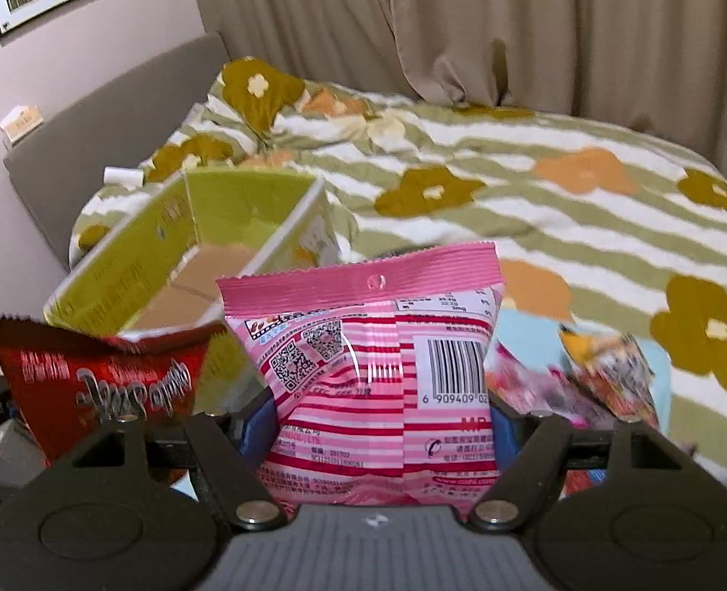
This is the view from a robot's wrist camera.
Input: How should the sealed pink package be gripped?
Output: Gently, without crushing or bursting it.
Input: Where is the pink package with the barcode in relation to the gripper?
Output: It is held between the two fingers of the gripper.
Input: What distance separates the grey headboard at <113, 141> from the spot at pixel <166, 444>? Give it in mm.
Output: 1488
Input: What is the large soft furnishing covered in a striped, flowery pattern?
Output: Bed
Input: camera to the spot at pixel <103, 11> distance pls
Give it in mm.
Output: 1010
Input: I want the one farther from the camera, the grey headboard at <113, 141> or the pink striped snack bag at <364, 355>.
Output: grey headboard
